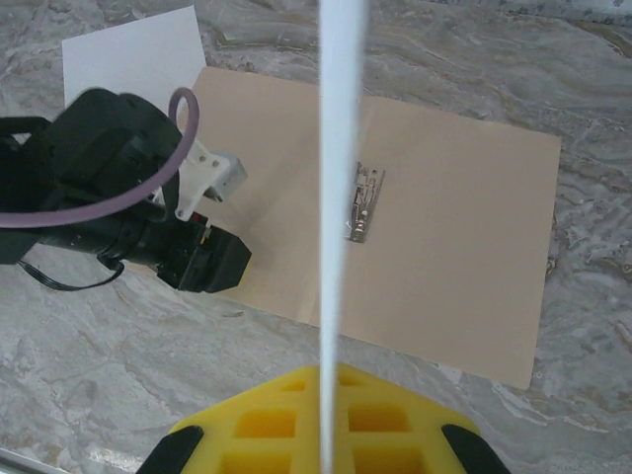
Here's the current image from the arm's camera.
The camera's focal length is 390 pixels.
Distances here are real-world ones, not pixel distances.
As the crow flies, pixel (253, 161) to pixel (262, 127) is 5.1 cm.
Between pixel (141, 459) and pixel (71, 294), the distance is 20.5 cm.
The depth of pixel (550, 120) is 48.3 cm.
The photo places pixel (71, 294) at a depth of 45.3 cm.
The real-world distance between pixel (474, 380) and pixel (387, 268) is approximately 14.5 cm.
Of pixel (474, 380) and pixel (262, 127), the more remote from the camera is pixel (262, 127).
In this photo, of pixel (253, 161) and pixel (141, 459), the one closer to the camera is pixel (141, 459).
